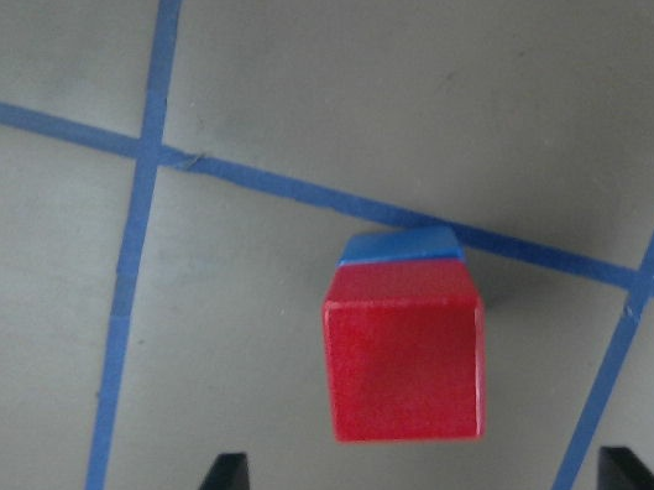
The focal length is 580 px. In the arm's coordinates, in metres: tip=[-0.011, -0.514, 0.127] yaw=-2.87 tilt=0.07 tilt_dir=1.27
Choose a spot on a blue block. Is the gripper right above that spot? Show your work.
Blue block: at (425, 243)
Spot straight below the gripper: (417, 428)
Error right in the image ≈ 0.005 m
Error up in the image ≈ 0.049 m
Image right, in the arm's axes = (cos(yaw), sin(yaw)) = (cos(-2.87), sin(-2.87)) = (-0.963, -0.268)
Image up, in the arm's axes = (-sin(yaw), cos(yaw)) = (0.268, -0.963)
Move = error right × image right + error up × image up = 0.005 × (-0.963, -0.268) + 0.049 × (0.268, -0.963) = (0.008, -0.049) m
Goal = tip + move = (-0.011, -0.514) + (0.008, -0.049) = (-0.003, -0.563) m
Length of the move = √(0.008² + (-0.049)²) = 0.050 m
Lined up (within 0.02 m)? 0.050 ≥ 0.02, so no
